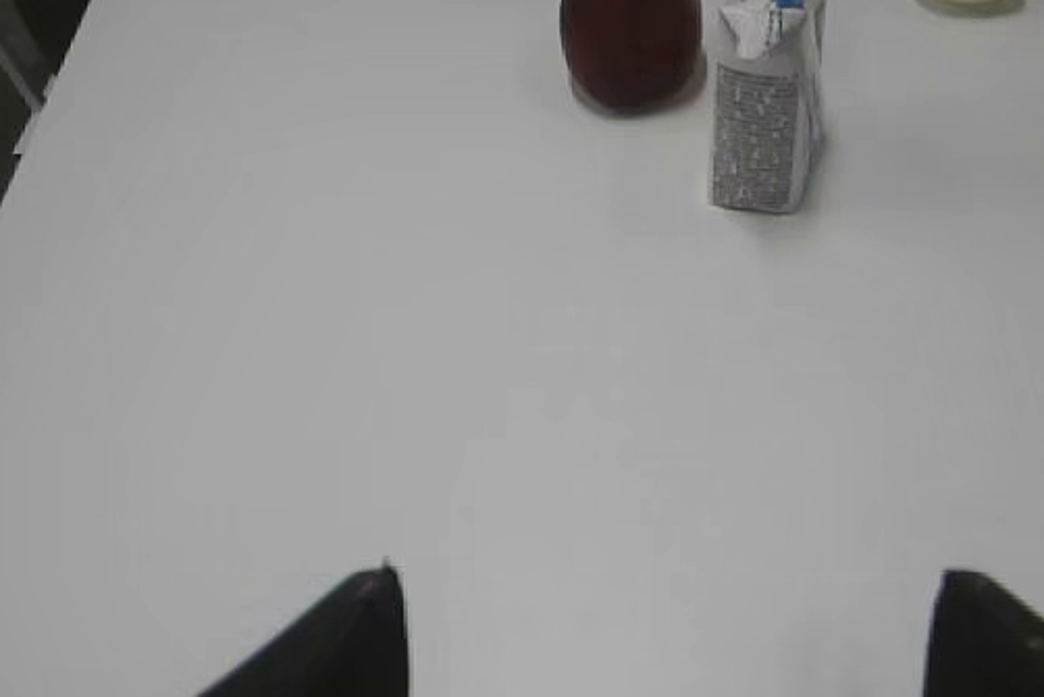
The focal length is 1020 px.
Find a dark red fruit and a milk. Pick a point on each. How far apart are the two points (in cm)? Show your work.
Dark red fruit: at (627, 9), depth ≈ 46.7 cm
Milk: at (768, 69), depth ≈ 39.3 cm
Gap across the image ≈ 7.5 cm
Depth gap = 46.7 − 39.3 = 7.4 cm
Distance = √(gap across the image² + depth gap²) = √(7.5² + 7.4²) = 10.5 cm
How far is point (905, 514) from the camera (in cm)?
35.8
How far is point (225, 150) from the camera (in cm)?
48.1
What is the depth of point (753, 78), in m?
0.399
